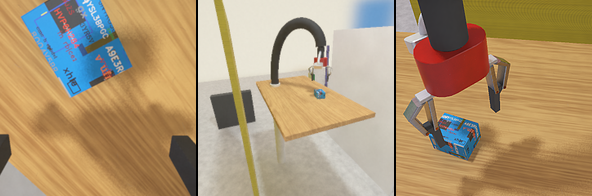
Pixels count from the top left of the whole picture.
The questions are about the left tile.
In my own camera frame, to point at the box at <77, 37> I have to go up.
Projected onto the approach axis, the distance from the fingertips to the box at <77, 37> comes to 2.2 in.
